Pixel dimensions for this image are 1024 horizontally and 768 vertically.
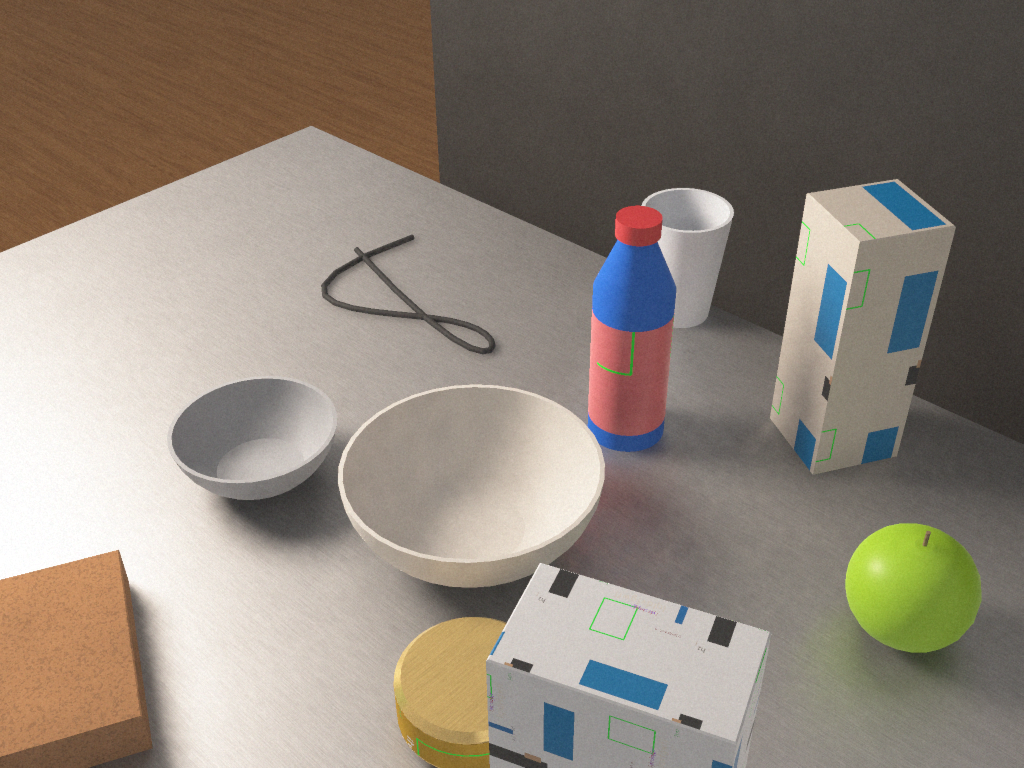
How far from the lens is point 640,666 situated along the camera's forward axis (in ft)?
1.503

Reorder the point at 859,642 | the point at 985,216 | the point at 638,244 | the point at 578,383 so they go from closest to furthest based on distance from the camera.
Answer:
the point at 859,642 < the point at 638,244 < the point at 578,383 < the point at 985,216

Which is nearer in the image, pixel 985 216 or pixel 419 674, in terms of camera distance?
pixel 419 674

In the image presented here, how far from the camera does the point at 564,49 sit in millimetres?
1220

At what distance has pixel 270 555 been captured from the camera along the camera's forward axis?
0.740 metres

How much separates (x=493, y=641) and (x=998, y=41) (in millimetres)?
630

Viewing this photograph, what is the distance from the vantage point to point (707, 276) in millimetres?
909

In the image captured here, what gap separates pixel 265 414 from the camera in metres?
0.830

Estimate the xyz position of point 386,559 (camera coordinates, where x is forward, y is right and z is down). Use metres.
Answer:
(0.681, -0.075, 0.105)

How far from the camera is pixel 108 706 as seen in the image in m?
0.612

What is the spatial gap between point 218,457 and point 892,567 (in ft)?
1.499

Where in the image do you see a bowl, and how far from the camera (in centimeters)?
(471, 483), 78.4 centimeters

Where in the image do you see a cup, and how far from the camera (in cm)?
(692, 248), 88.4 cm

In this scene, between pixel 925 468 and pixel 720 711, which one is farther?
pixel 925 468

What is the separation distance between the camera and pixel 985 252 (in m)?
0.990

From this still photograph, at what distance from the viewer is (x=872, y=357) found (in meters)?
0.743

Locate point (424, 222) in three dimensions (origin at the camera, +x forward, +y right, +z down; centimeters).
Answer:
(108.5, -8.3, -15.4)

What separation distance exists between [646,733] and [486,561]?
0.719 feet

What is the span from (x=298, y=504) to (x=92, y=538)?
0.135 metres
